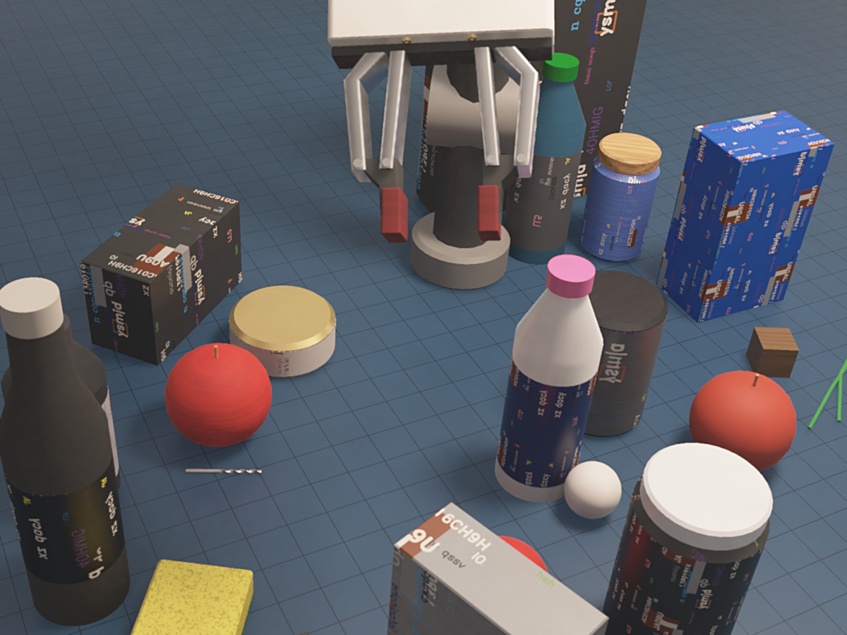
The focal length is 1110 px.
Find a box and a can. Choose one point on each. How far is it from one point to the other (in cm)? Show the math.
Box: at (742, 213), depth: about 91.4 cm
Can: at (284, 329), depth: about 87.2 cm
Difference in the image plane: about 38.4 cm
Depth difference = 91.4 - 87.2 = 4.2 cm
Total distance = sqrt(difference in the image plane^2 + depth difference^2) = sqrt(38.4^2 + 4.2^2) = 38.6 cm
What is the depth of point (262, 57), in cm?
135.0
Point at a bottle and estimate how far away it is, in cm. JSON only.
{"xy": [58, 466], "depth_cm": 60.0}
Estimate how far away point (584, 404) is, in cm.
74.6
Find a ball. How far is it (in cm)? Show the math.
Position in the image: (592, 490)
Opposite edges: (592, 461), (592, 518)
Apparent size = 518 - 461 = 57 px
Real size: about 3.9 cm
Distance from the camera = focal length * real size / apparent size = 1110 * 3.9 / 57 = 75.9 cm
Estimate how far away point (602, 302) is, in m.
0.802
